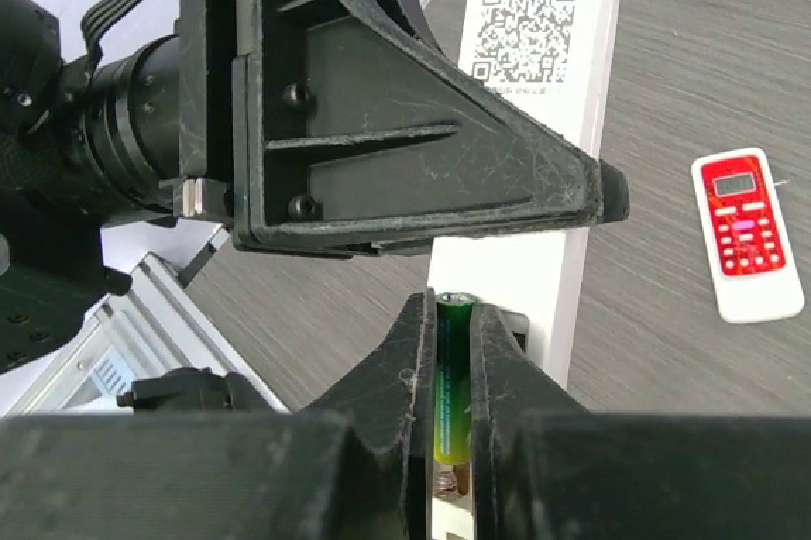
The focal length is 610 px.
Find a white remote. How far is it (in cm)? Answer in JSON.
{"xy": [752, 264], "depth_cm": 42.1}
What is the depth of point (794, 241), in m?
0.434
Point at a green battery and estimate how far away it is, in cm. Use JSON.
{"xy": [453, 303], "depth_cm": 13.6}
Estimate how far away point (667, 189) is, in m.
0.488
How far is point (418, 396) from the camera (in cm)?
8.7
